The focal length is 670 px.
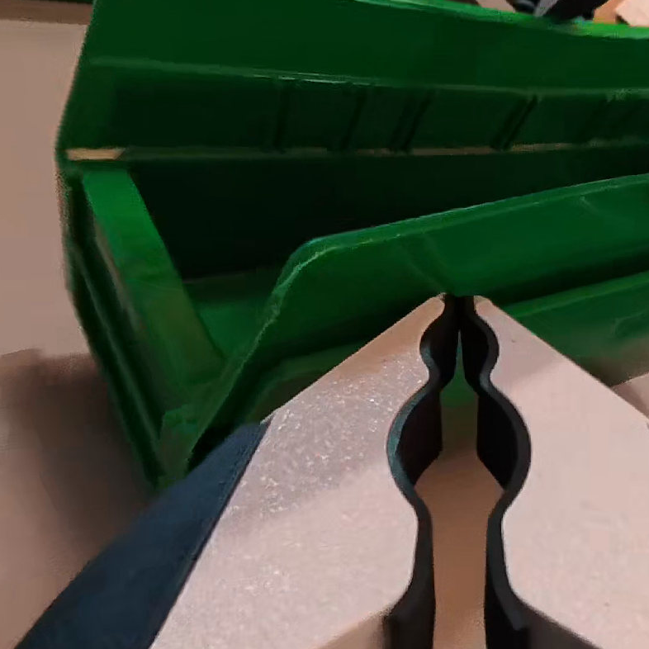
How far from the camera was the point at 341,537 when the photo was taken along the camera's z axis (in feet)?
0.254

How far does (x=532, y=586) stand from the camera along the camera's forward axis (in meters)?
0.067

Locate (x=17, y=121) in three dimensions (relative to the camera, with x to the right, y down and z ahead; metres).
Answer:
(-0.118, -0.081, 0.308)

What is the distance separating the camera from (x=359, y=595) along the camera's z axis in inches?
2.76

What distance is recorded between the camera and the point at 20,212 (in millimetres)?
278

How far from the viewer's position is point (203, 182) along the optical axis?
202mm

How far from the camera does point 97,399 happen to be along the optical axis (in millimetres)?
239

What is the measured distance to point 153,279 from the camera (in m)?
0.168

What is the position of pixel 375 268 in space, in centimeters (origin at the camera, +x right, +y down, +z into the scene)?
(1.1, -1.0, 12.7)

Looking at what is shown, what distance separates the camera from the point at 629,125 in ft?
0.895

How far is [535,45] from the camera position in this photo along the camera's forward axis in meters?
0.213

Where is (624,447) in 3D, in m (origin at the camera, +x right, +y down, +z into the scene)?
(0.041, 0.017, 0.083)
